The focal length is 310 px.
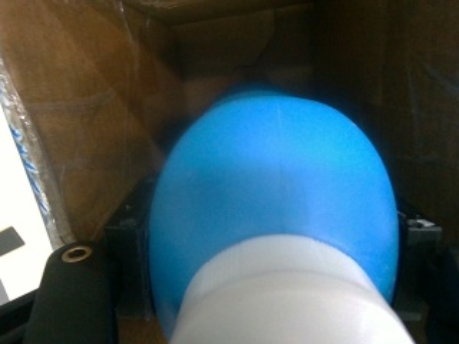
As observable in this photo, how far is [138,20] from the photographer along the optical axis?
135 mm

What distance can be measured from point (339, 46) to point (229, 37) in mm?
81

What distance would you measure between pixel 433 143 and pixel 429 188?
0.014 meters

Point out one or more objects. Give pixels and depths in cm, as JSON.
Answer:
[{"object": "blue-and-white bottle", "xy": [273, 208], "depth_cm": 6.8}]

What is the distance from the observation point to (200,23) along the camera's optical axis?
0.205 metres

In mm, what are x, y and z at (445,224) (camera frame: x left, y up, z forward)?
(-49, -12, 70)

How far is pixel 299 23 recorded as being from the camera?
0.668 feet

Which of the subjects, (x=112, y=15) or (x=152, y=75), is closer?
(x=112, y=15)

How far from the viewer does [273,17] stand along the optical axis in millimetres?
203

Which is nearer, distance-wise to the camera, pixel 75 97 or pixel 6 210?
pixel 75 97

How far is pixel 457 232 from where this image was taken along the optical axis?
68 millimetres

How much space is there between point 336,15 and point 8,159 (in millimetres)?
269

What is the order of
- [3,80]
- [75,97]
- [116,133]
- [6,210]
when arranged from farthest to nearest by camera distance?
[6,210] > [116,133] > [75,97] > [3,80]

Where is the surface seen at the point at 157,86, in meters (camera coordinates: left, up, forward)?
(0.036, 0.042, 0.154)

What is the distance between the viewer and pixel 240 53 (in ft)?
0.692

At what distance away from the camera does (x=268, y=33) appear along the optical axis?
20.7 centimetres

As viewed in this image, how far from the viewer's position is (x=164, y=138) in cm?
15.5

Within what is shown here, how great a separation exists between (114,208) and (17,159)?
0.229m
